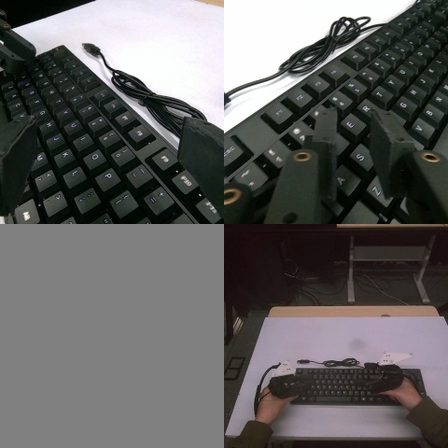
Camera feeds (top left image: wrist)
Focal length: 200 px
Weighing pixel (113, 119) against pixel (50, 85) for camera distance, the nearer is pixel (113, 119).
Pixel (50, 85) and pixel (52, 114) sit about 1.7 inches from each other.
Taking depth into account, pixel (113, 119) and pixel (108, 130) are 0.4 inches apart.
Of pixel (65, 42) and pixel (52, 114), the camera is closer to pixel (52, 114).
The estimated depth of pixel (108, 130) from the camera is 6.8 inches.
From where the picture was taken, pixel (191, 133) is about 3.5 inches away.
Between pixel (65, 42) and pixel (191, 133), the distance is 11.7 inches.
